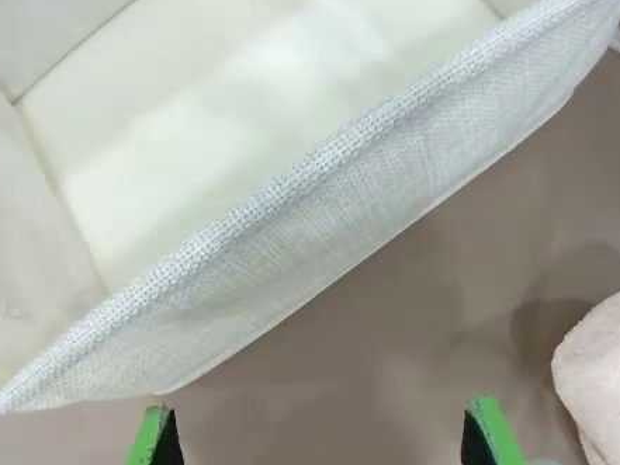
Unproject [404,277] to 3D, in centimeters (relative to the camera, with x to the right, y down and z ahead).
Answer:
(4.5, 2.1, 23.8)

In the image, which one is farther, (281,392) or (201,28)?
(201,28)

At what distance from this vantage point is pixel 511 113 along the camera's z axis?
0.519 feet

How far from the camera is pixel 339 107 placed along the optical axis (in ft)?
0.830

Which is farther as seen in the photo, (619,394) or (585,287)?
(585,287)

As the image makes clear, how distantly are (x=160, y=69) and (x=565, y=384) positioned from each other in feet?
0.850

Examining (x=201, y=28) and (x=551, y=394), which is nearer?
(x=551, y=394)

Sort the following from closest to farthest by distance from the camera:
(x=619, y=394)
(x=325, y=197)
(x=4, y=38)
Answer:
1. (x=325, y=197)
2. (x=619, y=394)
3. (x=4, y=38)

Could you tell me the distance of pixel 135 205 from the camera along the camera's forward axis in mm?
258

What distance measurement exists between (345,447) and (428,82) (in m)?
0.179

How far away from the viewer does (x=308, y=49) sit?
0.262 meters

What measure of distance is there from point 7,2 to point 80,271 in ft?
0.503

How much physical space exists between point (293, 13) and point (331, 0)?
0.022 meters

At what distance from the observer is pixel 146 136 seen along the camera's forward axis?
26.5 cm

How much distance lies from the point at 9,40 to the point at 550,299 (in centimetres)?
32.2

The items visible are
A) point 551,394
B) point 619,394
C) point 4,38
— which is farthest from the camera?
point 4,38

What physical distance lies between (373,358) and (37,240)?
0.169 m

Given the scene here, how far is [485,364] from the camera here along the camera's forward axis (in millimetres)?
225

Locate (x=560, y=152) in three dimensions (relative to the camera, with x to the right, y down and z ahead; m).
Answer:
(0.128, -0.043, 0.239)

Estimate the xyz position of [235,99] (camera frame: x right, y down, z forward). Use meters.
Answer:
(-0.039, -0.071, 0.262)

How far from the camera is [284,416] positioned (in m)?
0.233

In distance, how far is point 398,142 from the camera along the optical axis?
12.2cm

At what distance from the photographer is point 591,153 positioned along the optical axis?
236 mm
